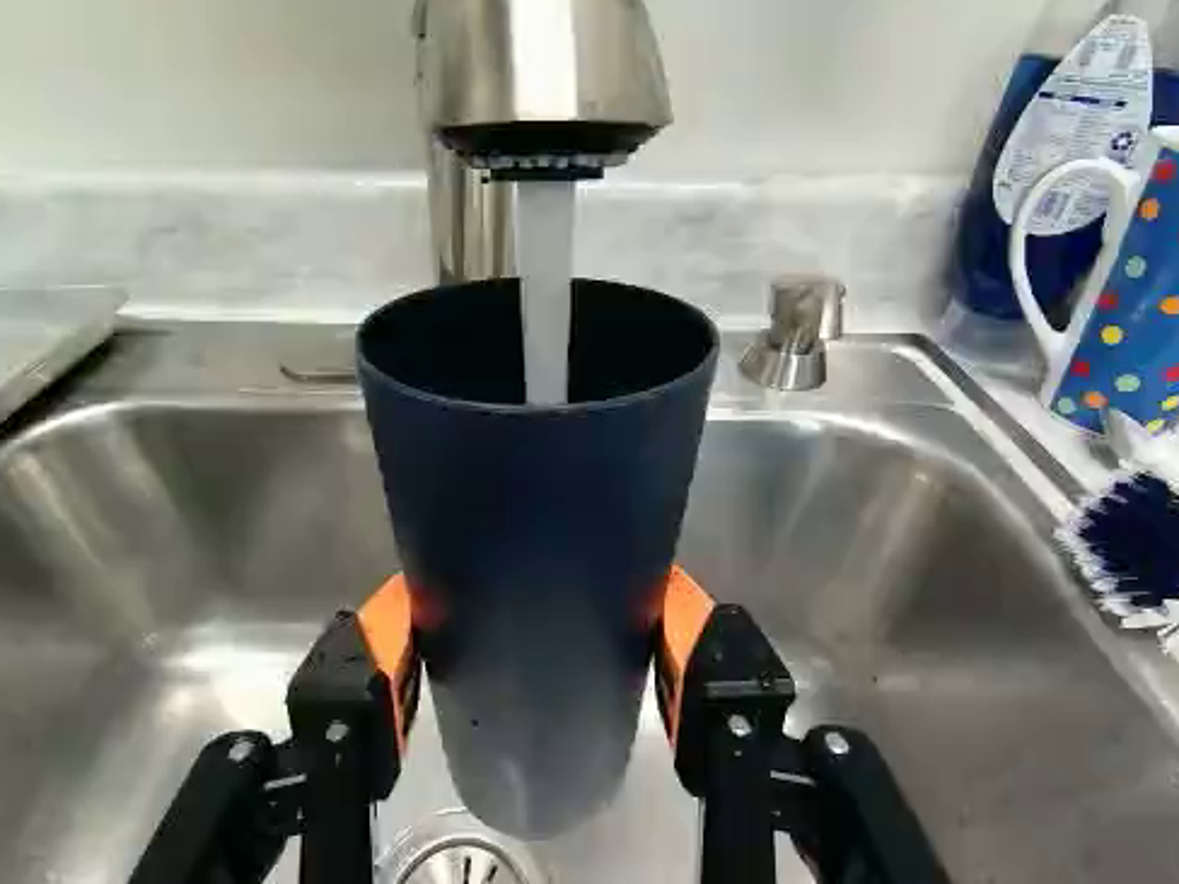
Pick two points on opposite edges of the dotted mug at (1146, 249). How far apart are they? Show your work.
Real span ≈ 14.1 cm
Endpoints: (1146, 141), (1146, 426)
Span in pixels = 426 − 141 = 285 px
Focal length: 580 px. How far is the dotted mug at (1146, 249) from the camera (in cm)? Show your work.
Depth = focal length × real span ÷ span in pixels = 580 × 14.1 ÷ 285 = 28.7 cm
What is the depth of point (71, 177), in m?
0.395
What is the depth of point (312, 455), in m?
0.366
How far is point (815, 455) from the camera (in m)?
0.338
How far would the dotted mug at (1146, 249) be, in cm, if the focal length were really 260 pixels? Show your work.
Depth = focal length × real span ÷ span in pixels = 260 × 14.1 ÷ 285 = 12.9 cm
